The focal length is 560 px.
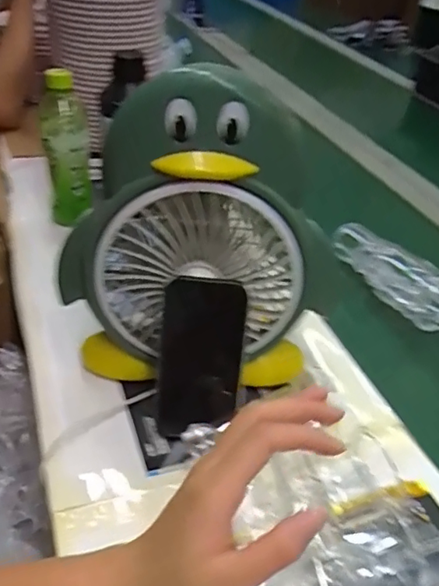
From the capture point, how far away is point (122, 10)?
1.051 metres

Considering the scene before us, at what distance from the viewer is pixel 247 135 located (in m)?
0.453

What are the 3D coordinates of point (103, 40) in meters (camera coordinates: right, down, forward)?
(-0.225, -0.488, 1.102)

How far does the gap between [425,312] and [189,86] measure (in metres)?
0.395

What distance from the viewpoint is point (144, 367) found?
55.3 cm

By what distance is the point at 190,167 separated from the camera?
0.448 m

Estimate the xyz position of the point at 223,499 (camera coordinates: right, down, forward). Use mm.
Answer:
(2, 102, 271)

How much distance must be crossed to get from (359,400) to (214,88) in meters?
0.336

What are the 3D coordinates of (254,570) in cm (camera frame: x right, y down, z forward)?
(1.7, 13.3, 26.1)

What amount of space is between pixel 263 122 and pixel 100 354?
278 mm

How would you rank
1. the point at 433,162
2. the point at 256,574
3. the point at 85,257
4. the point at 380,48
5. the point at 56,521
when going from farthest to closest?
the point at 380,48 > the point at 433,162 > the point at 85,257 > the point at 56,521 > the point at 256,574

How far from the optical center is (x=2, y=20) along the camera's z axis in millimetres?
1157

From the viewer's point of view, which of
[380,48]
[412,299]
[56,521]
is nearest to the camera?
[56,521]

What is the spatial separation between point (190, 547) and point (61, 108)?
60.8cm

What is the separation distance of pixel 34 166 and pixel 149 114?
566 mm

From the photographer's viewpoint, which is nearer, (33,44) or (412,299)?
(412,299)

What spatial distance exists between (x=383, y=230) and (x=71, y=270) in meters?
0.443

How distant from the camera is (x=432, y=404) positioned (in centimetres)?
62.4

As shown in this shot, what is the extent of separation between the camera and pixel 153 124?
18.71 inches

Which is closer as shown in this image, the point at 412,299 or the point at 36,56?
the point at 412,299

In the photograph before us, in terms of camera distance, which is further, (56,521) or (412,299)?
(412,299)

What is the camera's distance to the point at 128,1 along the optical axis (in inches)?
40.70

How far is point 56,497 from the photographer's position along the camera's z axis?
17.74 inches
